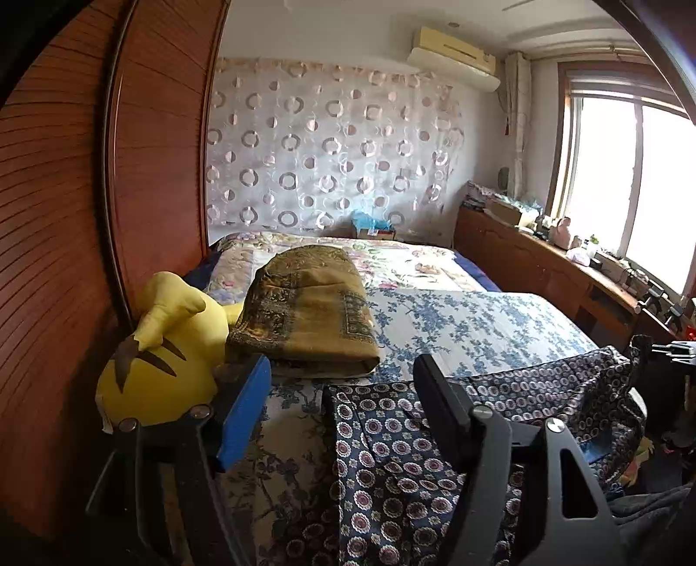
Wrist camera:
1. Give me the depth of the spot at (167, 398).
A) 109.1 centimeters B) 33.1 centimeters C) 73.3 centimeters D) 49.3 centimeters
B
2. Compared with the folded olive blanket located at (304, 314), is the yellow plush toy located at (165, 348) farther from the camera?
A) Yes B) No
A
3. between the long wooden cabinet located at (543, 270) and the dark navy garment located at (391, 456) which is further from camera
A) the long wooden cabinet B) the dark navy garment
A
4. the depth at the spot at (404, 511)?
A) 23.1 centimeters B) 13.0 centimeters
B
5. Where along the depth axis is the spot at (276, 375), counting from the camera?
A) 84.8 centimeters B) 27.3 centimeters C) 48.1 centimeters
B
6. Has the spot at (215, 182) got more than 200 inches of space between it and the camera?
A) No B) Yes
A
